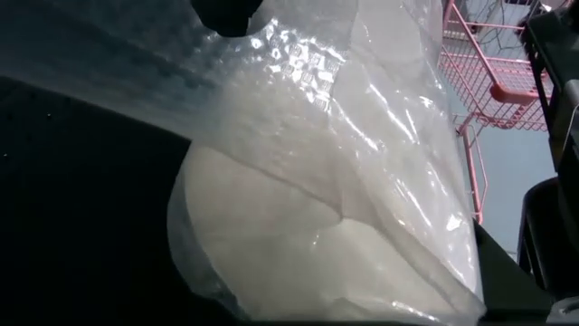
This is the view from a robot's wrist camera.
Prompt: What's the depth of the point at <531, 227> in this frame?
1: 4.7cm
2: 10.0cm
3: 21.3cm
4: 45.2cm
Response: 4: 45.2cm

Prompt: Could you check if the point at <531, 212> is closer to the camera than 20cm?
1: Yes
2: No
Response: 2: No

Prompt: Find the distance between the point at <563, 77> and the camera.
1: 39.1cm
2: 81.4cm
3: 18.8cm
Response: 1: 39.1cm

